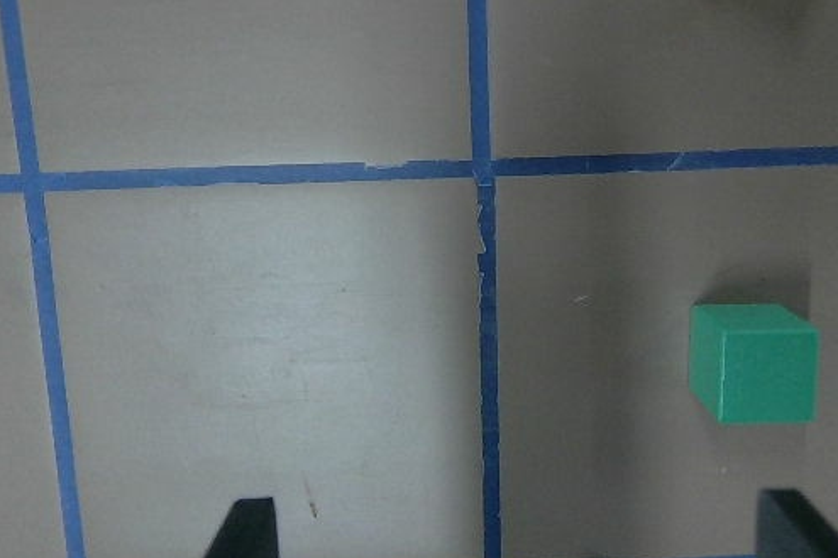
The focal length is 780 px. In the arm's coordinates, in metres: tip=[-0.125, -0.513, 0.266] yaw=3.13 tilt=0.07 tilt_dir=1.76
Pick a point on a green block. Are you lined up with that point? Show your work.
Green block: at (752, 352)
Where the gripper would land: (466, 250)
Gap right in the picture ~ 0.142 m
Gap up in the picture ~ -0.043 m
Picture right, in the arm's axes = (cos(yaw), sin(yaw)) = (cos(3.13), sin(3.13)) = (-1.000, 0.012)
Picture up, in the arm's axes = (-sin(yaw), cos(yaw)) = (-0.012, -1.000)
Move = gap right * picture right + gap up * picture up = 0.142 * (-1.000, 0.012) + (-0.043) * (-0.012, -1.000) = (-0.141, 0.045) m
Goal = tip + move = (-0.125, -0.513) + (-0.141, 0.045) = (-0.266, -0.468) m
Length of the move = sqrt((-0.141)**2 + 0.045**2) = 0.148 m
Lined up (within 0.02 m)? 0.148 >= 0.02, so no
